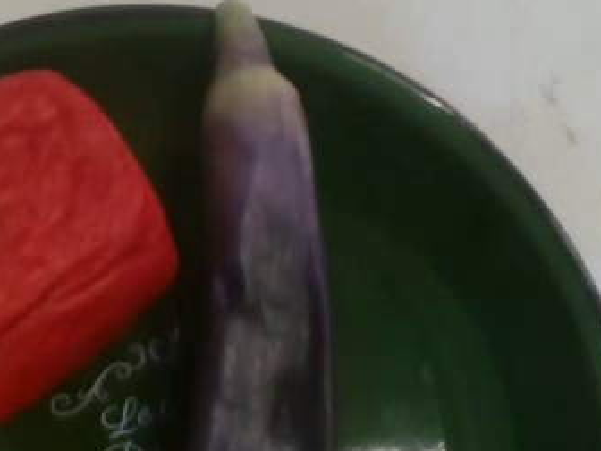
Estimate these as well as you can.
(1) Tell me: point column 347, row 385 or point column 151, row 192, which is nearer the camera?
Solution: Point column 151, row 192
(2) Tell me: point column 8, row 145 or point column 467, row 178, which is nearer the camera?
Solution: Point column 8, row 145
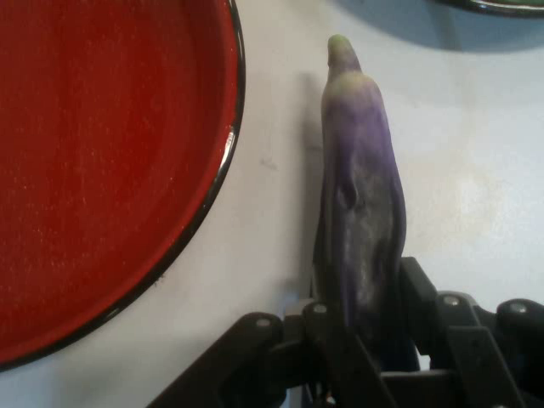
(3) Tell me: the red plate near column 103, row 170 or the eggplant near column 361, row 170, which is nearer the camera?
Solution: The eggplant
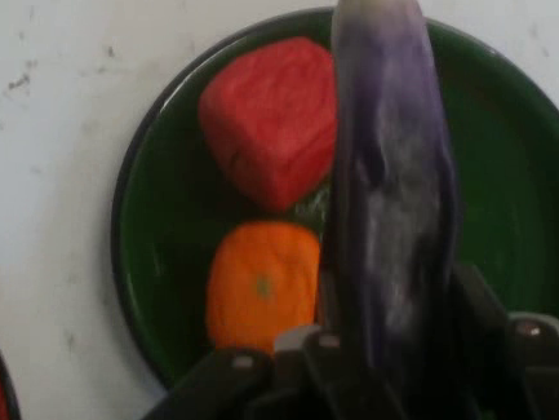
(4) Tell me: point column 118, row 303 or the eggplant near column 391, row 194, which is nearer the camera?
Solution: The eggplant near column 391, row 194
